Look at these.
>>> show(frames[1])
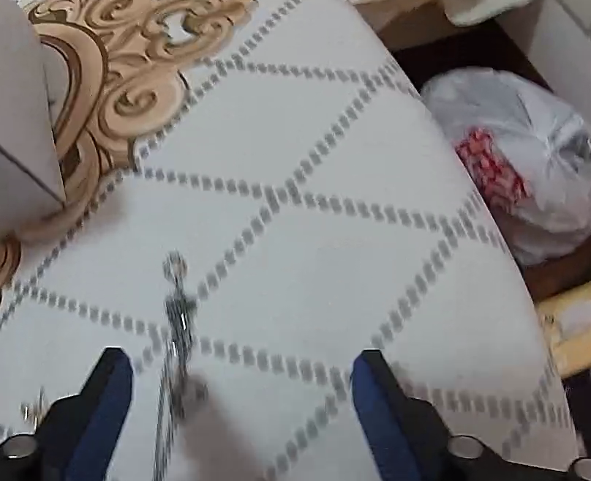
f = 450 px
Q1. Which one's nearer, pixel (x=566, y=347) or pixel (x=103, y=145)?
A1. pixel (x=103, y=145)

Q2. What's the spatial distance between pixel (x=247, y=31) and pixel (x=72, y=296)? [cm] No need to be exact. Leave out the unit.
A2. 14

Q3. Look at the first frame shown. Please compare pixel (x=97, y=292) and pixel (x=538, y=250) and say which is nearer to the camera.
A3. pixel (x=97, y=292)

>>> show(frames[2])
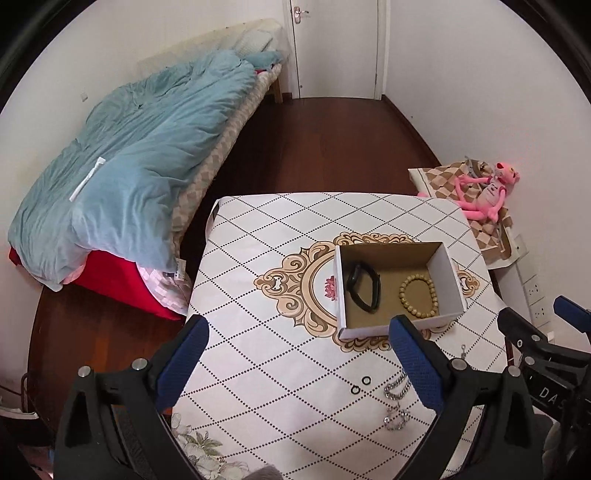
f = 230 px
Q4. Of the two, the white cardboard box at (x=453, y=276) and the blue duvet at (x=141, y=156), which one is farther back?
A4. blue duvet

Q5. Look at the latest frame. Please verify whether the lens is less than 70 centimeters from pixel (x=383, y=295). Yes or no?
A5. Yes.

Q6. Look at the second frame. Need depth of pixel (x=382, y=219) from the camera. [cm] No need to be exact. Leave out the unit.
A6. 43

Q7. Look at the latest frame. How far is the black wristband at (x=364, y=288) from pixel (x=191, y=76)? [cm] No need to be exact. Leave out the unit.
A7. 178

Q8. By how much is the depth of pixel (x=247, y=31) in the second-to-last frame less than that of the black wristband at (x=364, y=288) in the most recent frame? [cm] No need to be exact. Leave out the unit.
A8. 16

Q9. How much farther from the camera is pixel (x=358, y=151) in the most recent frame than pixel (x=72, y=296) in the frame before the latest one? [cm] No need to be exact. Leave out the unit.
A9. 118

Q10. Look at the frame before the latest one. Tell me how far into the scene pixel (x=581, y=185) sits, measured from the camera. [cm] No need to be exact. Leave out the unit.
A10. 48

